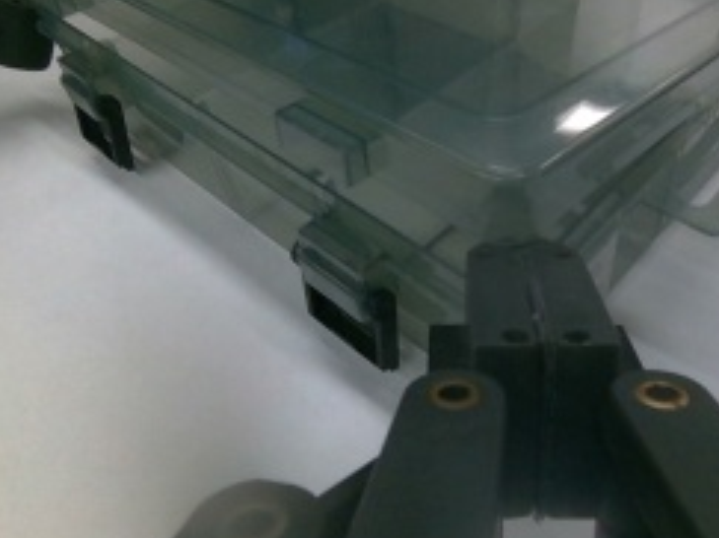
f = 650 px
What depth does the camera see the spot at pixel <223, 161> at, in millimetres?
Depth: 168 mm.
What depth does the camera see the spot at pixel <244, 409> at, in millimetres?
Depth: 150 mm.
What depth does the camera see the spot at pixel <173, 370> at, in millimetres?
Depth: 161 mm.
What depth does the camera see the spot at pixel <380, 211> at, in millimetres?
Depth: 111 mm.
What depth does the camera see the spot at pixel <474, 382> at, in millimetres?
Depth: 67 mm.
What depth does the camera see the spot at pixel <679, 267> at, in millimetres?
Depth: 153 mm.
